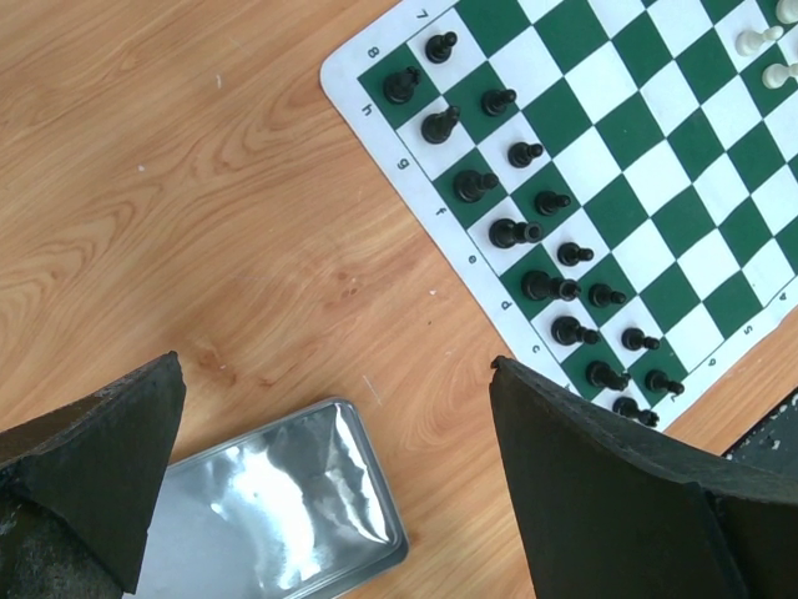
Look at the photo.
how far from the board located at (700, 162) are the gripper tips right now
Measure in centimeters. Number only.
=> 34.5
How far from the tips of my gripper is the white pawn located at (752, 40)? Measure in centimeters. Number only.
=> 40.1
